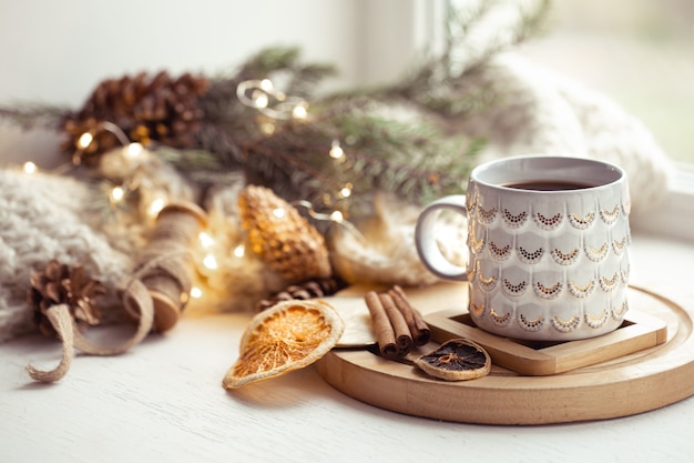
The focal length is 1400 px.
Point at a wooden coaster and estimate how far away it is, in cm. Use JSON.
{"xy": [551, 352], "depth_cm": 76.7}
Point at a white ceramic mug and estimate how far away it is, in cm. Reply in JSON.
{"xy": [539, 245], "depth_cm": 77.0}
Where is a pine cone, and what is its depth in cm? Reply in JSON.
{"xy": [140, 112], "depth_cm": 98.3}
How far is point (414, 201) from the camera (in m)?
0.962
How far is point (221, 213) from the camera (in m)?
0.949
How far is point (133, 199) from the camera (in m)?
0.956
